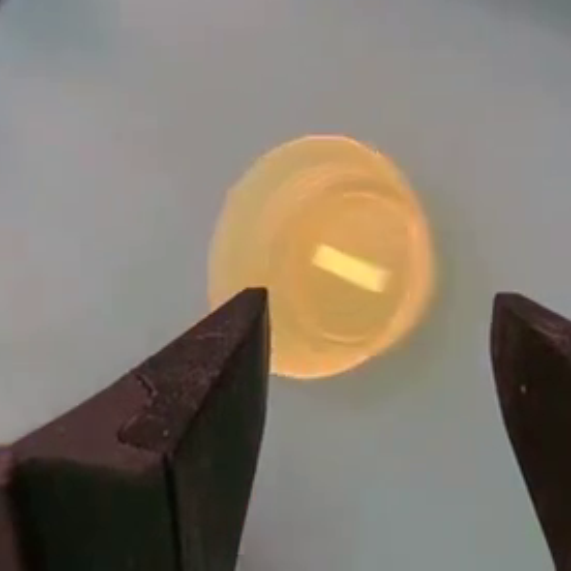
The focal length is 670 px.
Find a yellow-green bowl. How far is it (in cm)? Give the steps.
Location: (321, 257)
Edge pixels: (244, 172), (400, 338)
Size in the image = √((400 − 244)² + (338 − 172)²) = 228 px
Actual size ≈ 12.0 cm
Depth = focal length × actual size / size in the image = 670 × 12.0 / 228 = 35.3 cm
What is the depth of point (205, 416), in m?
0.07
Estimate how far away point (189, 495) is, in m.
0.06
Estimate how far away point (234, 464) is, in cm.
8.2
